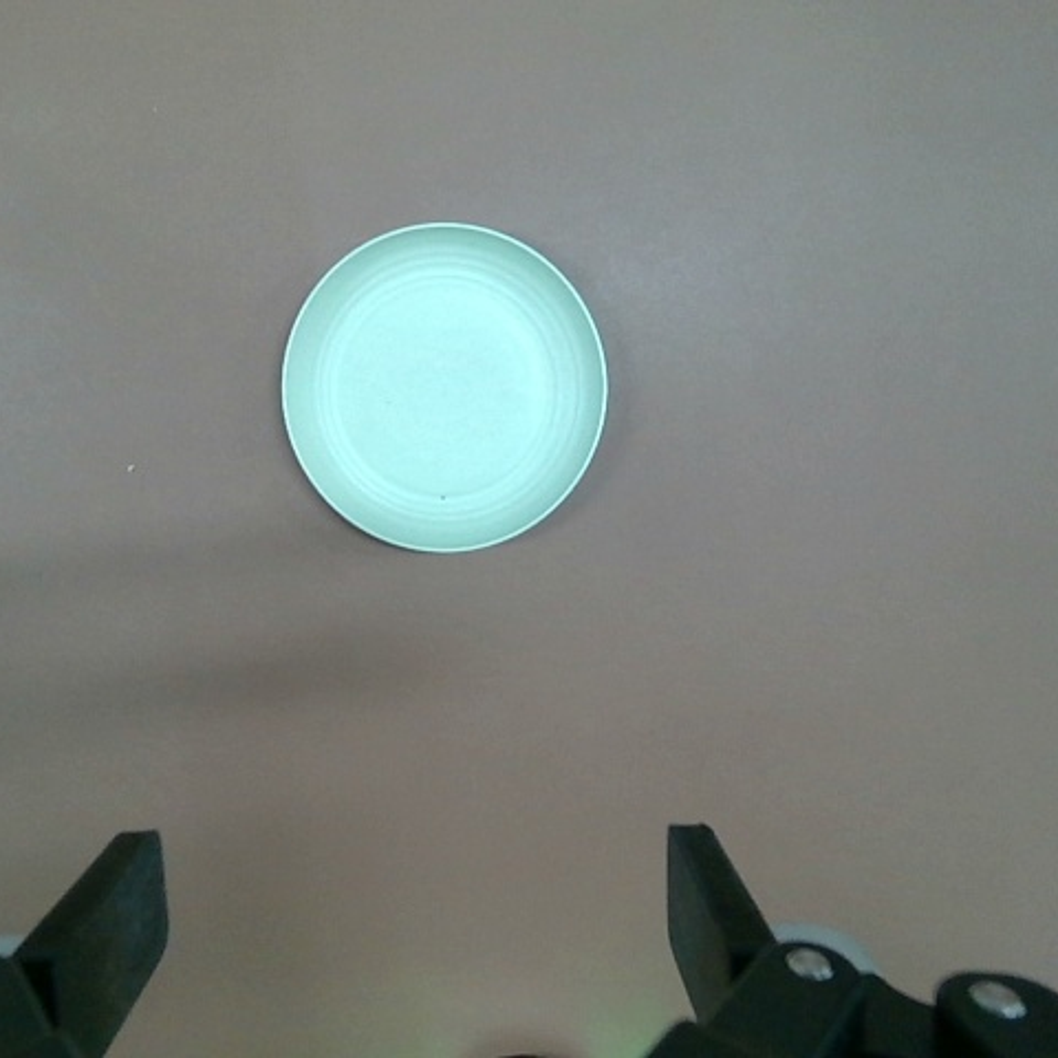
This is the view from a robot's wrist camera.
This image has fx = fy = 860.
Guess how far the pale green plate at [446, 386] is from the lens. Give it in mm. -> 606
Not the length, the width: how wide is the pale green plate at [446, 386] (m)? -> 0.226
